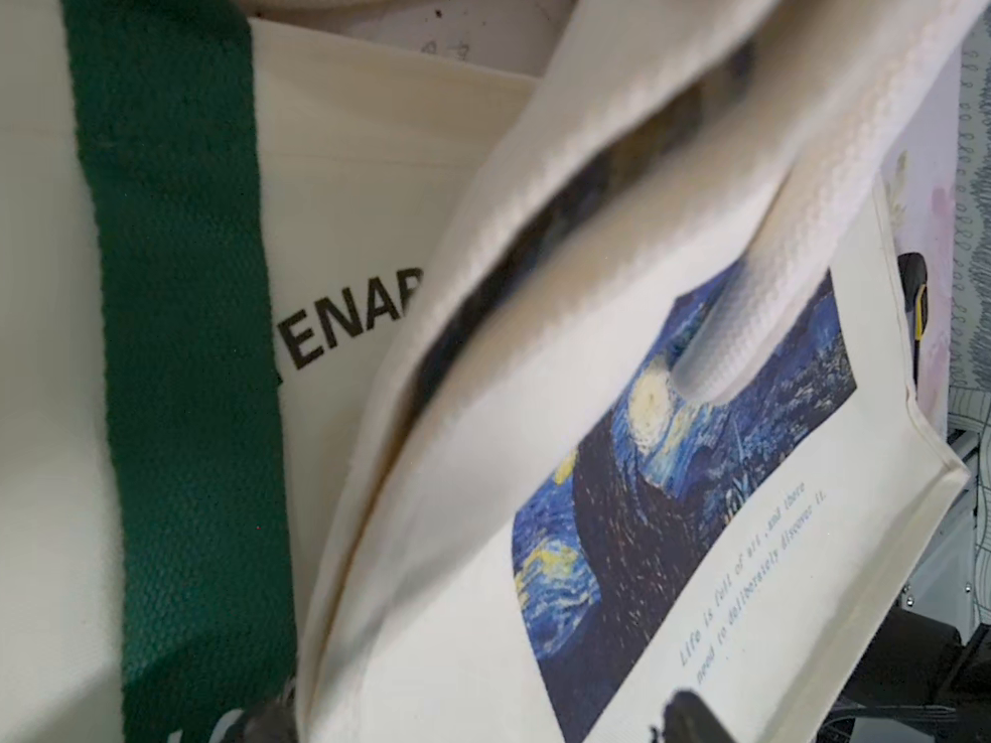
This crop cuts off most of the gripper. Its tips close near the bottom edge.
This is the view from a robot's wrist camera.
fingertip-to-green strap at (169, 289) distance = 4 inches
